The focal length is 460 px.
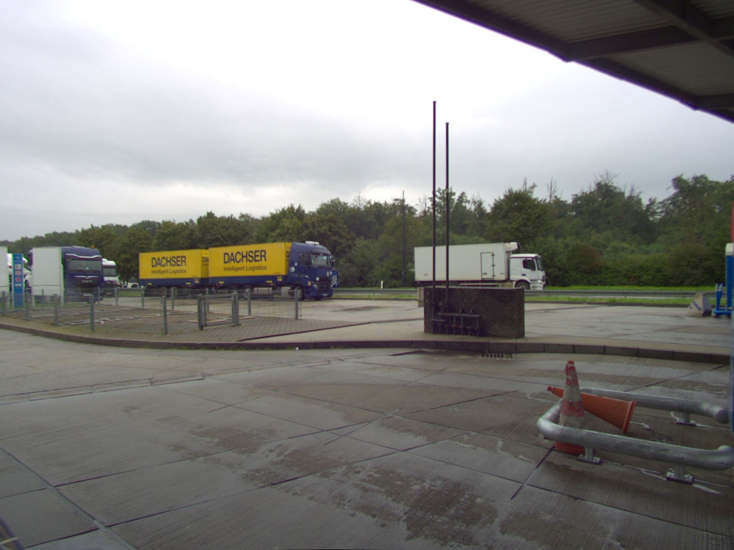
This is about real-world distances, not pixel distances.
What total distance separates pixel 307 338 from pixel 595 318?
11326 mm

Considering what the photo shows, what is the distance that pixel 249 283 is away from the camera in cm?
3291

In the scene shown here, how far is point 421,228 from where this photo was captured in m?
49.3

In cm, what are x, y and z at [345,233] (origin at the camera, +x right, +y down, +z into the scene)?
(-277, -507, 5735)

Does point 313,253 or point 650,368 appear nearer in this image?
point 650,368

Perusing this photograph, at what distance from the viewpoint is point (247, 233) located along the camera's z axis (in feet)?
196

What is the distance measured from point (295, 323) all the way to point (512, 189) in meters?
37.6

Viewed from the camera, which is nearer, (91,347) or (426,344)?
(426,344)

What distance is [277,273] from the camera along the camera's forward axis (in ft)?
104

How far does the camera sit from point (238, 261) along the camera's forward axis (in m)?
33.5

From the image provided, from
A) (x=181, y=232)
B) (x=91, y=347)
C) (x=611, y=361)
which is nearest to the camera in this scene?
(x=611, y=361)

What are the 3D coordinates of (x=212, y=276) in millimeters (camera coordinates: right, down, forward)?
(-12029, 135, 34831)

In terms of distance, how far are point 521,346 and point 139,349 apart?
8.11 meters

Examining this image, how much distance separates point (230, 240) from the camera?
60792 millimetres

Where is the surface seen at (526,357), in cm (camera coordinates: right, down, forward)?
(294, 149, 874)

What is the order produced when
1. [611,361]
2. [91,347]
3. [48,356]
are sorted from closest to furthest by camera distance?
[611,361] < [48,356] < [91,347]

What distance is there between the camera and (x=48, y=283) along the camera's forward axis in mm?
21739

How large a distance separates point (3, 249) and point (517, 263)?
107ft

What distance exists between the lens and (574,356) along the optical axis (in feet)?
27.8

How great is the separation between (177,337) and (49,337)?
4.35 metres

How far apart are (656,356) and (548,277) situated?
3569 centimetres

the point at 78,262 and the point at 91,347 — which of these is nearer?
the point at 91,347

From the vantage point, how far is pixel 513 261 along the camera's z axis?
36.0 meters
